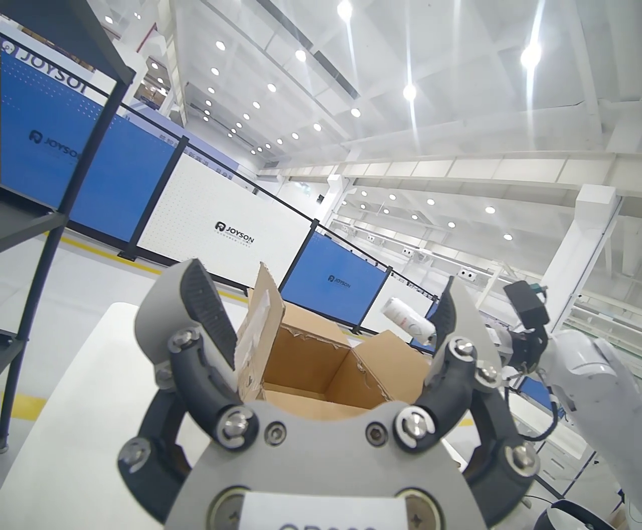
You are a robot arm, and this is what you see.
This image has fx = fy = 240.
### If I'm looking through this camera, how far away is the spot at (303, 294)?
about 3.08 m

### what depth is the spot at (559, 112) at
about 4.84 m

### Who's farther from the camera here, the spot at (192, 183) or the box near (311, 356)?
the spot at (192, 183)

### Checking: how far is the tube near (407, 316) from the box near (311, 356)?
about 0.31 m

